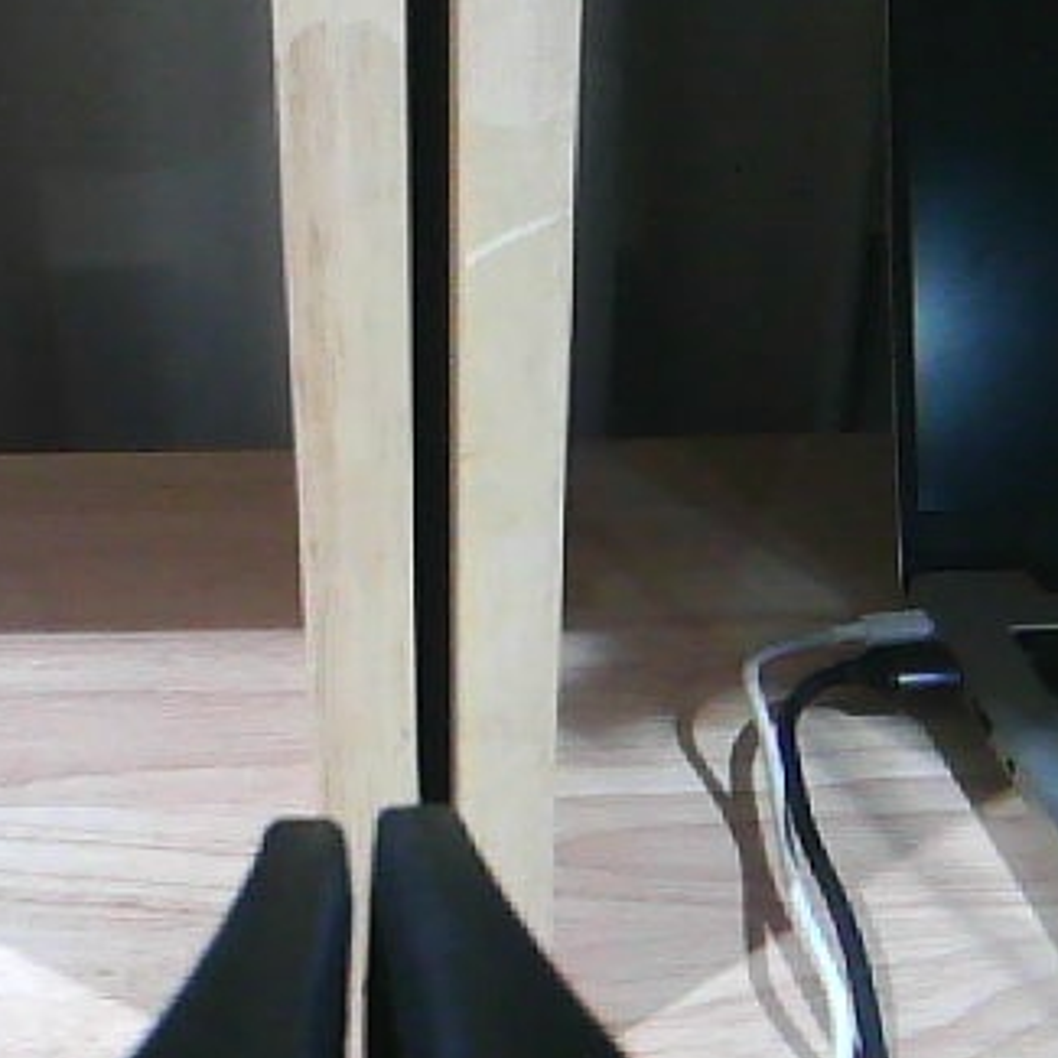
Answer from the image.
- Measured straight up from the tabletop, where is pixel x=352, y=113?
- 7.4 inches
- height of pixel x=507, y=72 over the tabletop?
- 7.6 inches
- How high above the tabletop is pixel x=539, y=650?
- 3.8 inches
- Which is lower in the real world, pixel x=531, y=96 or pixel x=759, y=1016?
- pixel x=759, y=1016
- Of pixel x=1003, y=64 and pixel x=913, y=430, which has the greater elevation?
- pixel x=1003, y=64
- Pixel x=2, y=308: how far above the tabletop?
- 1.2 inches
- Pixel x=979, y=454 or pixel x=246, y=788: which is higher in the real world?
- pixel x=979, y=454
